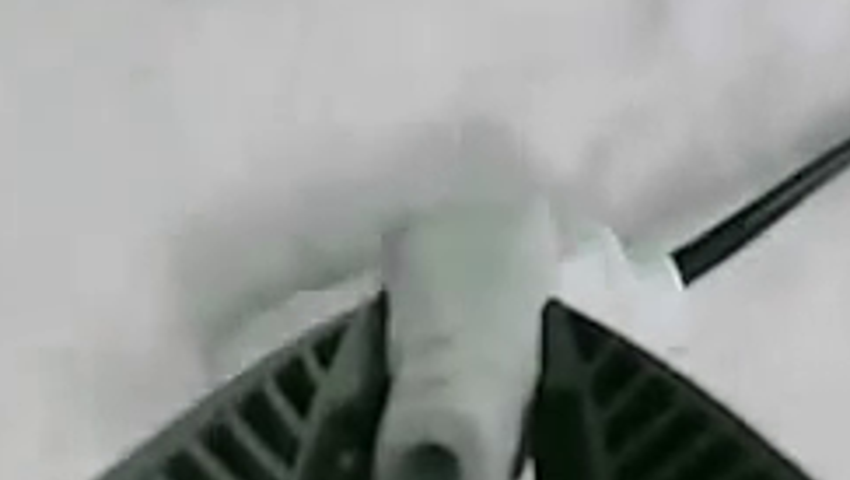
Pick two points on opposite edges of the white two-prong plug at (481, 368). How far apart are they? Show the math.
Actual size: about 1.2 cm
Edges: (389, 365), (536, 371)
Apparent size = sqrt((536 - 389)^2 + (371 - 365)^2) = 147 px
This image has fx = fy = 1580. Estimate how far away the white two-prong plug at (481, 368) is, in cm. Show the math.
Distance = focal length * actual size / apparent size = 1580 * 1.2 / 147 = 12.9 cm
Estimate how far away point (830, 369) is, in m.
0.220
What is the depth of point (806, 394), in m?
0.219
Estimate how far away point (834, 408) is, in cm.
22.0
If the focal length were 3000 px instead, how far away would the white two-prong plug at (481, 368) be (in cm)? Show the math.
Distance = focal length * actual size / apparent size = 3000 * 1.2 / 147 = 24.5 cm
